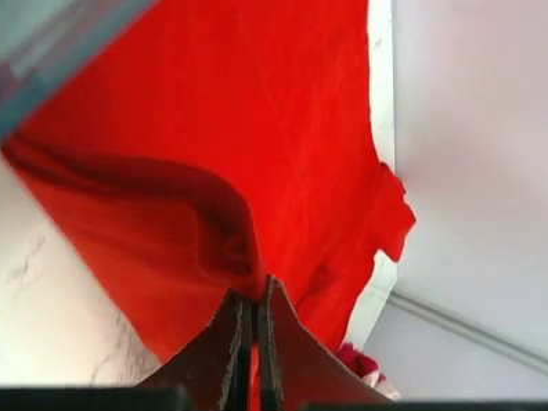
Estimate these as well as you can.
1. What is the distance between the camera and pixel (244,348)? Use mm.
94
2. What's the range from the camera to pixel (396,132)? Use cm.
60.3
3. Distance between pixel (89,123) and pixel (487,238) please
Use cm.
61.3
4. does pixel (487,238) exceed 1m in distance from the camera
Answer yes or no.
no
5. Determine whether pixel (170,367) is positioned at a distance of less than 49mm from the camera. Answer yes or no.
no
